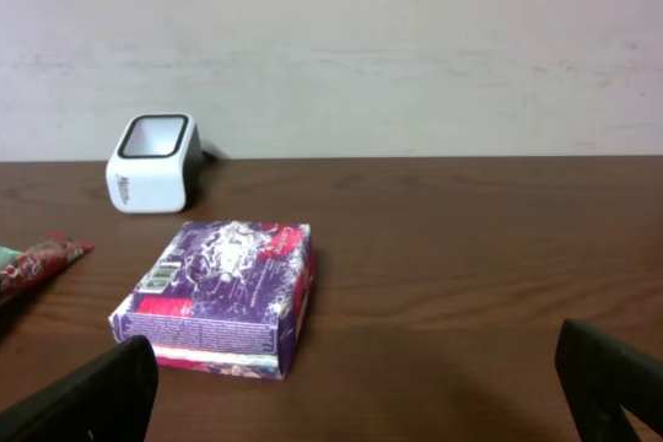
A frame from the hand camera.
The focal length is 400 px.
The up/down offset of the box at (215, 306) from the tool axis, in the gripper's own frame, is 89mm down.
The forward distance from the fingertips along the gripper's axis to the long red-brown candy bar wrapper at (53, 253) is 247mm.
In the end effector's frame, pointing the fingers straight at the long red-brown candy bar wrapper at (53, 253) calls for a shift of 274mm left and 110mm down.
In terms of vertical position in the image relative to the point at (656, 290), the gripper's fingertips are further down.
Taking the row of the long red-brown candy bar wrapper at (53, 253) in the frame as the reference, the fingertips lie below it.
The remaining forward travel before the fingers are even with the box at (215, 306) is 141mm.
